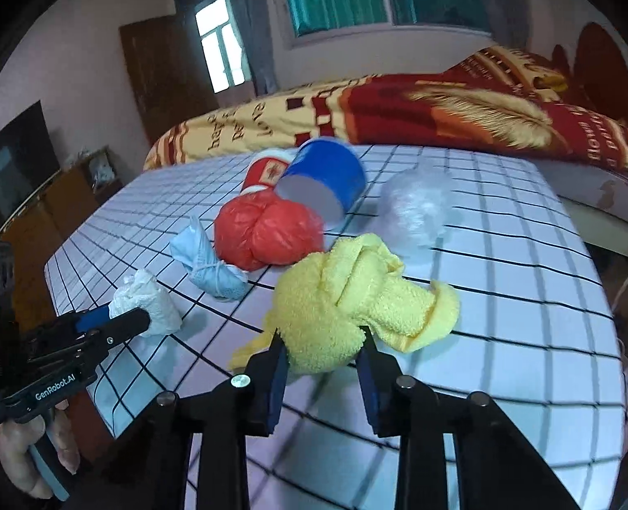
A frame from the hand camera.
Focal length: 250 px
What is the depth value of the yellow cloth seen at (351, 301) in cm? Round it. Just the number.
=> 10
Depth reading at the surface at (187, 114) in cm? Round it. Just the number.
=> 209
I want to know how far the light-blue mask seen at (211, 265) is from the camera. Answer in cm. Round it. Just the number.
=> 19
Of the surface at (480, 148) and the red bag seen at (264, 235), which is a longer way from the camera?
=> surface at (480, 148)
I need to know: is the surface at (129, 329) over 20 centimetres from the camera? (yes/no)
=> No.
Identify the one closer to the camera: the surface at (501, 359) or the surface at (442, 111).
=> surface at (501, 359)
